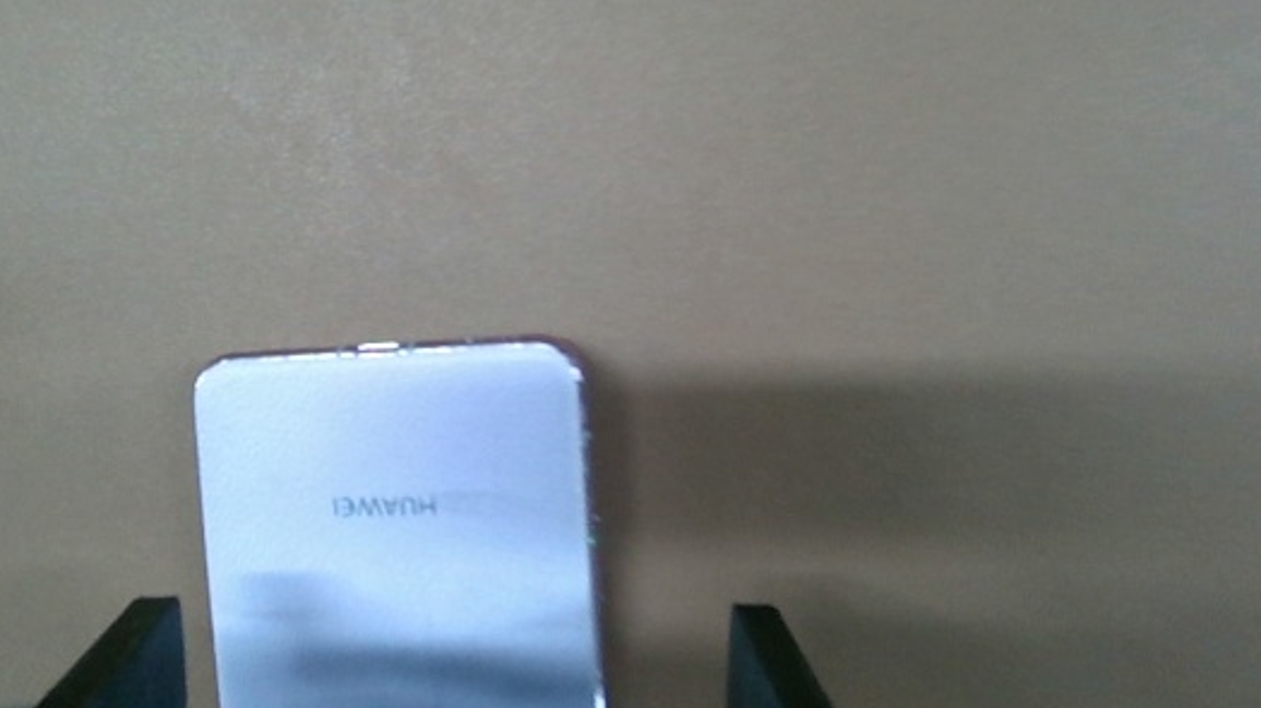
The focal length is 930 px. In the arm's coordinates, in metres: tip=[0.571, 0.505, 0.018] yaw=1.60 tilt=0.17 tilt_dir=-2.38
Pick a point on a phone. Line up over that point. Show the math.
Phone: at (404, 560)
Spot straight below the gripper: (476, 606)
Gap right in the picture ≈ -0.014 m
Gap up in the picture ≈ 0.008 m
Picture right, in the arm's axes = (cos(yaw), sin(yaw)) = (cos(1.60), sin(1.60)) = (-0.029, 1.000)
Picture up, in the arm's axes = (-sin(yaw), cos(yaw)) = (-1.000, -0.029)
Move = gap right * picture right + gap up * picture up = -0.014 * (-0.029, 1.000) + 0.008 * (-1.000, -0.029) = (-0.008, -0.014) m
New position = tip + move = (0.571, 0.505) + (-0.008, -0.014) = (0.563, 0.491) m
Distance to move = sqrt((-0.008)^2 + (-0.014)^2) = 0.016 m
Lined up before the move (within 0.02 m)? 0.016 < 0.02, so yes
